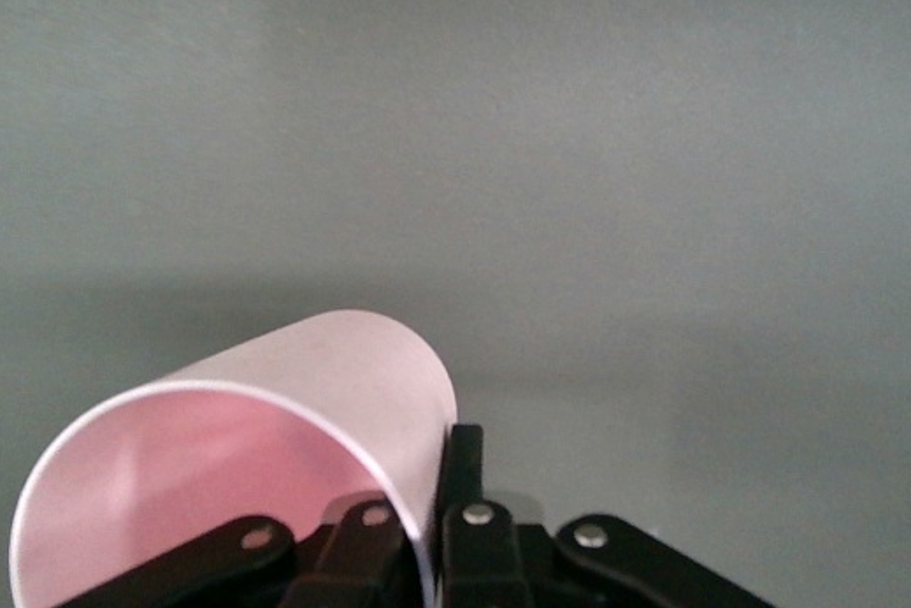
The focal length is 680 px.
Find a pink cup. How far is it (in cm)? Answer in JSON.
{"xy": [334, 406], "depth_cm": 12.5}
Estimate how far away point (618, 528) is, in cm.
11.2
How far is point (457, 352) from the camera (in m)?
0.337
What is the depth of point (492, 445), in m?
0.343
